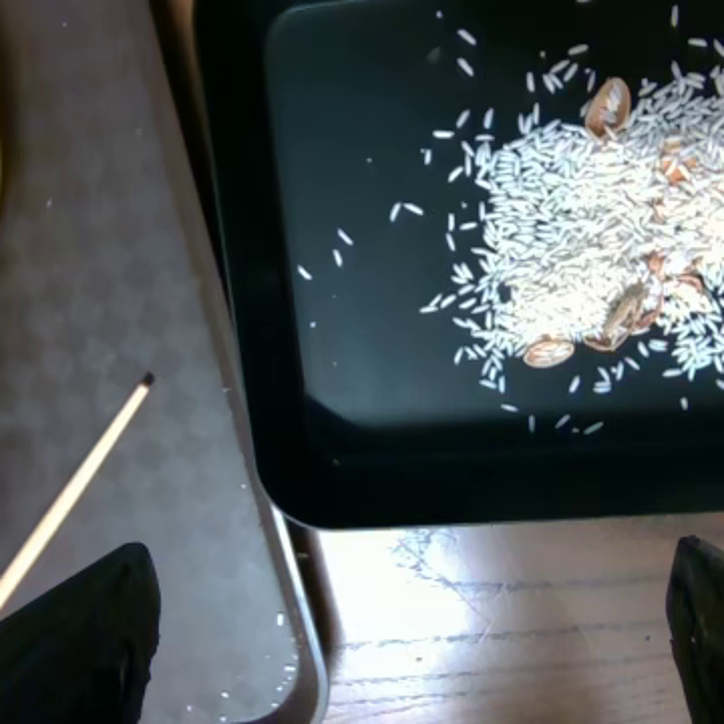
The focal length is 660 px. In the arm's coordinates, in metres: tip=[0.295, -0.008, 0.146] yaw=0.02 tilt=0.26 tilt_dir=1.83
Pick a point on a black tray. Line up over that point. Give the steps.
Black tray: pixel (391, 443)
Spot straight below the gripper: (427, 378)
Error right in the image ≈ -0.015 m
Error up in the image ≈ -0.026 m
Image right, in the arm's axes = (cos(yaw), sin(yaw)) = (cos(0.02), sin(0.02)) = (1.000, 0.020)
Image up, in the arm's axes = (-sin(yaw), cos(yaw)) = (-0.020, 1.000)
Move = error right * image right + error up * image up = -0.015 * (1.000, 0.020) + (-0.026) * (-0.020, 1.000) = (-0.014, -0.026) m
Target = tip + move = (0.295, -0.008) + (-0.014, -0.026) = (0.281, -0.034) m
Distance to move = sqrt((-0.014)^2 + (-0.026)^2) = 0.030 m
Lined up before moving (within 0.02 m)? 0.030 >= 0.02, so no
